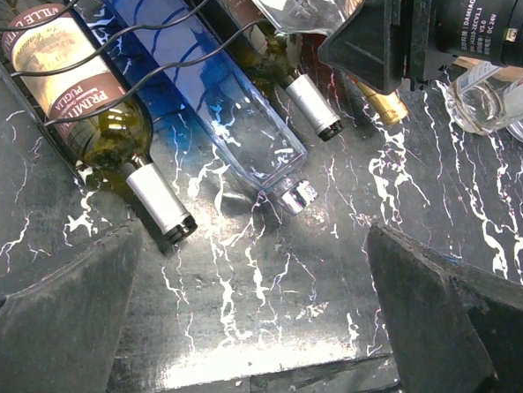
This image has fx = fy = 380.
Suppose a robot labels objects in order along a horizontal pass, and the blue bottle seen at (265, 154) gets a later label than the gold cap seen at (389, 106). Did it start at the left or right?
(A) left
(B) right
(B)
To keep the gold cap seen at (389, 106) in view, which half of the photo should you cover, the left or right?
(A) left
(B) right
(A)
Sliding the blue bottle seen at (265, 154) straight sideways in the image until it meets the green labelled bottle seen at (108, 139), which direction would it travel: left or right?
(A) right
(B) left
(B)
